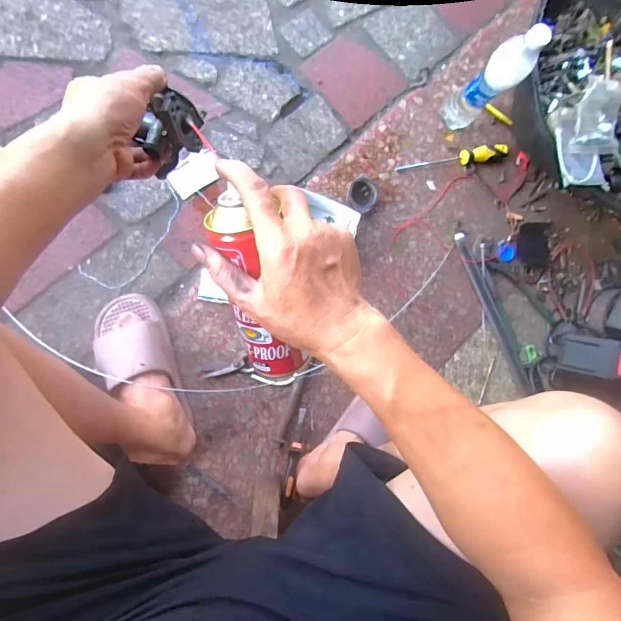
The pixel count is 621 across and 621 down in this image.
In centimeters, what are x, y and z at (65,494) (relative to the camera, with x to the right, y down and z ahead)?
(-19.1, 14.4, 30.5)

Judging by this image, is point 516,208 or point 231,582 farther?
point 516,208

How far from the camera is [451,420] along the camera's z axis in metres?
0.265

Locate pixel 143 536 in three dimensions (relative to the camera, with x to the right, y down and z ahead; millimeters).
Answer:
(-155, 210, 363)

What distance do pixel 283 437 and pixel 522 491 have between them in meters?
0.463

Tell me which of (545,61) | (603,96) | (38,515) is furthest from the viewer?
(545,61)

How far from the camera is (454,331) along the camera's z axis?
0.761 meters

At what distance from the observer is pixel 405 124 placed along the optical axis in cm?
76.6

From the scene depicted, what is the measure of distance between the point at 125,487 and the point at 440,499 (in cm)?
29.5

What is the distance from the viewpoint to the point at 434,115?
77.7cm

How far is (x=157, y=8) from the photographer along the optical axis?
0.703 meters

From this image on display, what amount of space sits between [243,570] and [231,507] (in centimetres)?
32.4

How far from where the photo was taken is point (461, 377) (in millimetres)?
756

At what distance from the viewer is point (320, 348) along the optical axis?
0.281m

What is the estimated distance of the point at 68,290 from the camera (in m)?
0.635

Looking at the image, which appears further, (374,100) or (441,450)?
(374,100)

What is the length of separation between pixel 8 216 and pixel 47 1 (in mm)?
686

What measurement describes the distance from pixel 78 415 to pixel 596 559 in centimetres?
43.1

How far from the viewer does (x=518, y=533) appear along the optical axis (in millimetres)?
244

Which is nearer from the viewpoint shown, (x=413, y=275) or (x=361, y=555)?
(x=361, y=555)

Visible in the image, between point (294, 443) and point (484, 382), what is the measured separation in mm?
392

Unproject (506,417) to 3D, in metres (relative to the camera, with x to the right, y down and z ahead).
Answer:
(0.182, 0.100, 0.363)

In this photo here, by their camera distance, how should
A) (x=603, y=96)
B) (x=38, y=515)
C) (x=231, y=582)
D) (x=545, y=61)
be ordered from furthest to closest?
1. (x=545, y=61)
2. (x=603, y=96)
3. (x=231, y=582)
4. (x=38, y=515)
